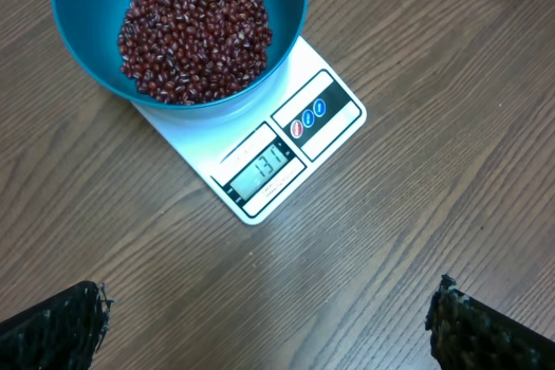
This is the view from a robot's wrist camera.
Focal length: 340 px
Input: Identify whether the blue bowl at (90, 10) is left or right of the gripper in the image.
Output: Left
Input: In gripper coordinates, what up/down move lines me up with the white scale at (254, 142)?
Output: 3 cm down
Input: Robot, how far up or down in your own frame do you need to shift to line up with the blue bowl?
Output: 7 cm up
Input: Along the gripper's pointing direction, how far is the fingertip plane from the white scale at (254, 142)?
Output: 21 cm
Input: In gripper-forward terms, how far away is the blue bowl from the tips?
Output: 21 cm
